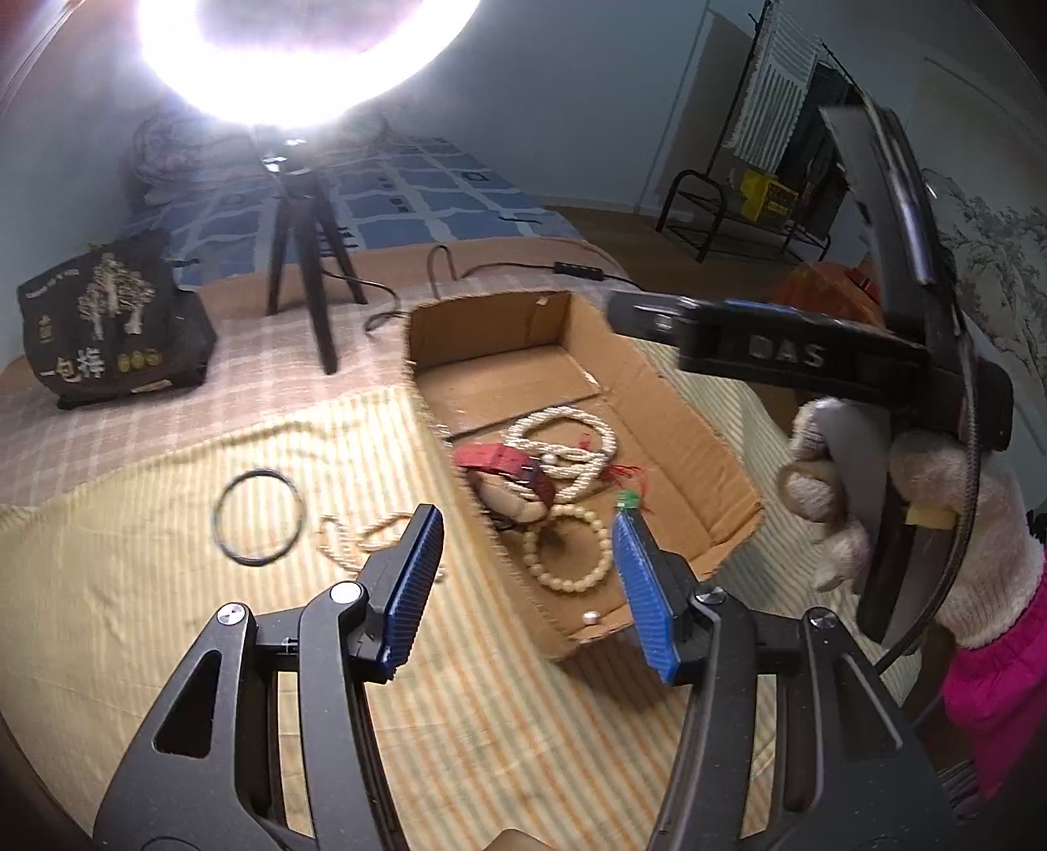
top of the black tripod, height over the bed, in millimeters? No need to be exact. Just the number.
155
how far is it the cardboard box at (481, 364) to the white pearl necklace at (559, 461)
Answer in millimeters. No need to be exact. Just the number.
115
